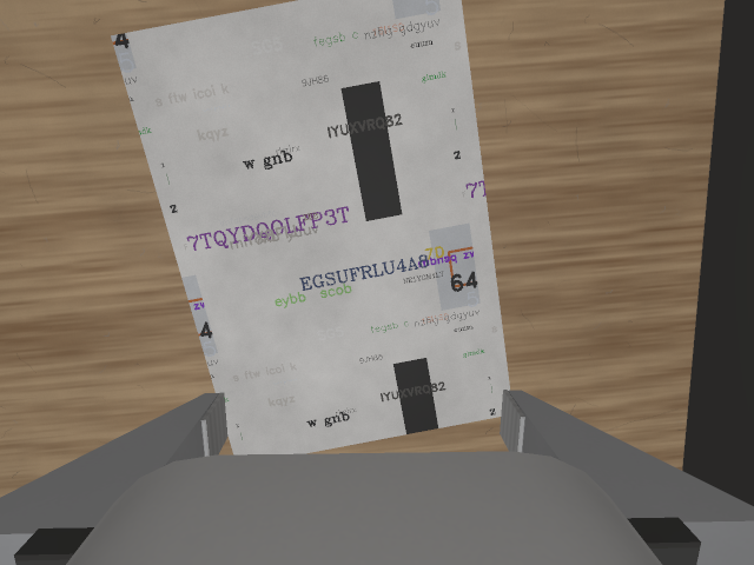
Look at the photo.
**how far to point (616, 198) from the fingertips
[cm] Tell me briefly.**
Measured from the fingertips, point (616, 198) is 25.5 cm away.

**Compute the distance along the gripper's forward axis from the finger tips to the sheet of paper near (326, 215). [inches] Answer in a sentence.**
The remaining forward travel before the fingers are even with the sheet of paper near (326, 215) is 7.1 in.

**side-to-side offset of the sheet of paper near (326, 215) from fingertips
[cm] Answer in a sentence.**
The off-center distance of the sheet of paper near (326, 215) from the gripper centerline is 2.5 cm to the left.

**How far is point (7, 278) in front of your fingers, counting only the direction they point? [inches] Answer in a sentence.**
Depth-wise, along the approach, point (7, 278) lies in front of the fingers by 7.0 in.

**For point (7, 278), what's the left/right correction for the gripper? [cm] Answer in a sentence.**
With respect to the gripper tips, the lateral displacement of point (7, 278) is 23.6 cm to the left.

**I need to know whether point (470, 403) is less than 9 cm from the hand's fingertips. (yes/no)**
no

